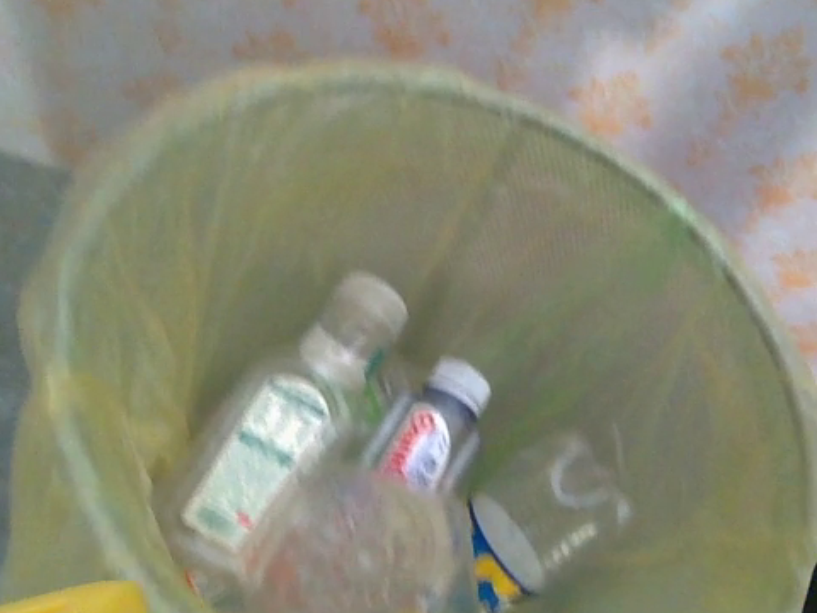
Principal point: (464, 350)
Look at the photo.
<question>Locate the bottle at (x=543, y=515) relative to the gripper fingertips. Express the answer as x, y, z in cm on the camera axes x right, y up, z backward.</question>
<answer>3.6, -4.3, -22.5</answer>
